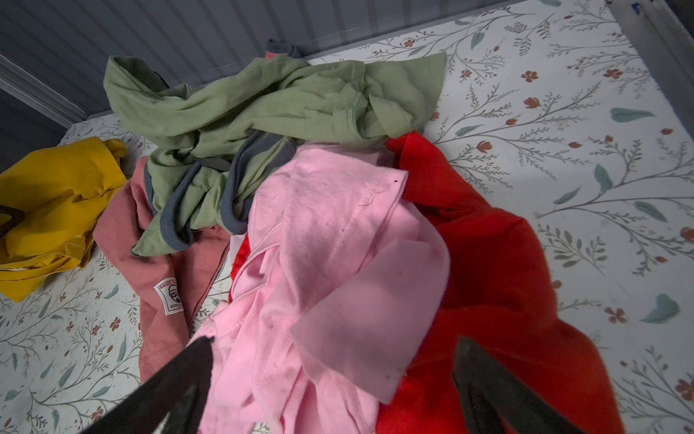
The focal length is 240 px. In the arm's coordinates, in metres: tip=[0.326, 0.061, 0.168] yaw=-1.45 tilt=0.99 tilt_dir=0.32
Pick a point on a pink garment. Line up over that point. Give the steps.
Pink garment: pixel (307, 323)
Going straight down, the gripper lands at: (351, 350)
Error right in the image ≈ -0.023 m
Error up in the image ≈ 0.013 m
Image right, in the arm's axes = (cos(yaw), sin(yaw)) = (cos(-1.45), sin(-1.45)) = (0.121, -0.993)
Image up, in the arm's axes = (-sin(yaw), cos(yaw)) = (0.993, 0.121)
Move = error right · image right + error up · image up = -0.023 · (0.121, -0.993) + 0.013 · (0.993, 0.121) = (0.010, 0.024) m
Target = tip + move = (0.326, 0.061) + (0.010, 0.024) = (0.336, 0.085) m
Length of the move = √(0.010² + 0.024²) = 0.026 m
Lined up before the move (within 0.02 m)? 0.026 ≥ 0.02, so no
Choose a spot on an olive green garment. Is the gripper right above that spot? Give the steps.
Olive green garment: pixel (350, 103)
Going straight down, the gripper lands at: (351, 350)
Error right in the image ≈ -0.001 m
Error up in the image ≈ 0.221 m
Image right, in the arm's axes = (cos(yaw), sin(yaw)) = (cos(-1.45), sin(-1.45)) = (0.121, -0.993)
Image up, in the arm's axes = (-sin(yaw), cos(yaw)) = (0.993, 0.121)
Move = error right · image right + error up · image up = -0.001 · (0.121, -0.993) + 0.221 · (0.993, 0.121) = (0.219, 0.028) m
Target = tip + move = (0.326, 0.061) + (0.219, 0.028) = (0.545, 0.089) m
Length of the move = √(0.219² + 0.028²) = 0.221 m
Lined up (within 0.02 m)? 0.221 ≥ 0.02, so no
